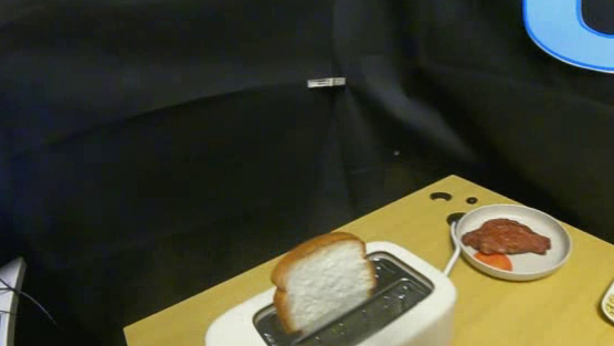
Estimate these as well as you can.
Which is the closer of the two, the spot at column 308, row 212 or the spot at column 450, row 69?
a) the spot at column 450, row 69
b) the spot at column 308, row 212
a)

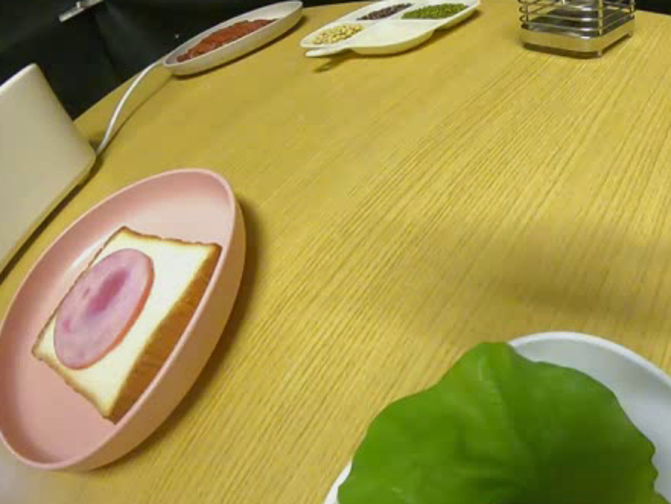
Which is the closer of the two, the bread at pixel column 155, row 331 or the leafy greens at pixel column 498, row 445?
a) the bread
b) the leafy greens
b)

